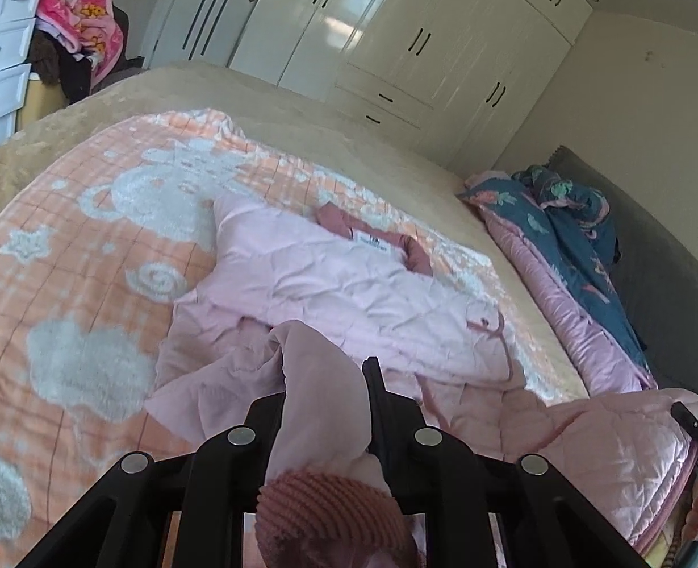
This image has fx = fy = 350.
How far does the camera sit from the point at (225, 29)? about 2.27 m
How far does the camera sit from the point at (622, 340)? about 0.80 m
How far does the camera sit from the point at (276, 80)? about 2.25 m
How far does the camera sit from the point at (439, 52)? about 2.20 m
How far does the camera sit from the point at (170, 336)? about 0.28 m
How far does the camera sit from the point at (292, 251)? about 0.40 m
